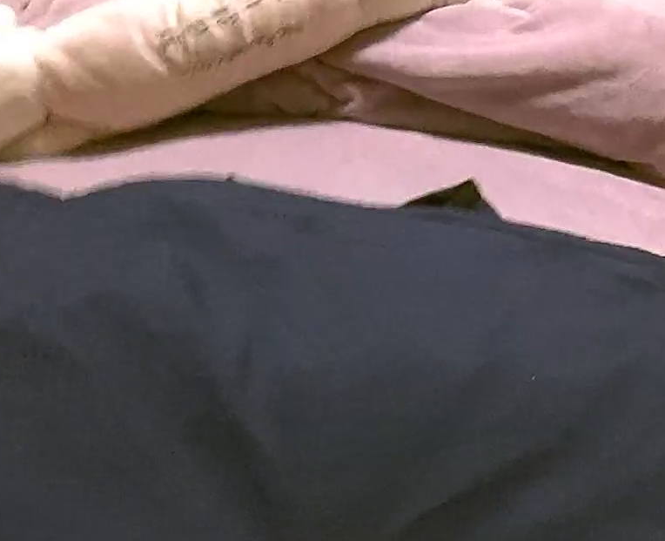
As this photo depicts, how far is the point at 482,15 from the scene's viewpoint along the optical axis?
2.341ft

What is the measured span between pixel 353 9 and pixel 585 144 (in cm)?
28.7

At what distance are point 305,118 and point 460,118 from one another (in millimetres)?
175

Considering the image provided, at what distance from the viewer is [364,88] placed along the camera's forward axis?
0.722 metres

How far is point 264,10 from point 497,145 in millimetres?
284

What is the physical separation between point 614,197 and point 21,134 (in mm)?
592

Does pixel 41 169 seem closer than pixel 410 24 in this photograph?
Yes

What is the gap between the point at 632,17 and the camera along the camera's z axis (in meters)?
0.627

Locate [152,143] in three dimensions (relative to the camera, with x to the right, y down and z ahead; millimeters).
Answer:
(-186, -139, 659)

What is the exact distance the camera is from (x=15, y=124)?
612mm

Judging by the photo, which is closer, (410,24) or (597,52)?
(597,52)

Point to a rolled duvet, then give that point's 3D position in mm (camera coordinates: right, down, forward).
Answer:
(612, 69), at (286, -221, 612)

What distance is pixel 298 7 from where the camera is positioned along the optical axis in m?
0.659

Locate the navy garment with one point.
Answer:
[308,372]

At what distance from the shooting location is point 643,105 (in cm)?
60.1

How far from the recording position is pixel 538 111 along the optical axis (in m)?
0.647

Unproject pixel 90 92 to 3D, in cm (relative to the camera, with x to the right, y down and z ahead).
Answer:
(-24.5, -19.3, 62.4)

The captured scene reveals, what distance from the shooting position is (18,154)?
0.631 meters
